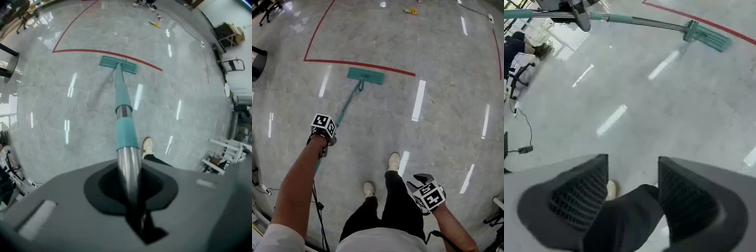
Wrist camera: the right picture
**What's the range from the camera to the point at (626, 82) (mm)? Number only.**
940

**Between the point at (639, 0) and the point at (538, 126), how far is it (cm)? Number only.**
158.5

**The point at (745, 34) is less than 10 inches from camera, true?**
no

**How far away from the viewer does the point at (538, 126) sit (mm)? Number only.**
1383

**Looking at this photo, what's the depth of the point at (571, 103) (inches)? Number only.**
46.8

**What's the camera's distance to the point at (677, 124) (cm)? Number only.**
72.6

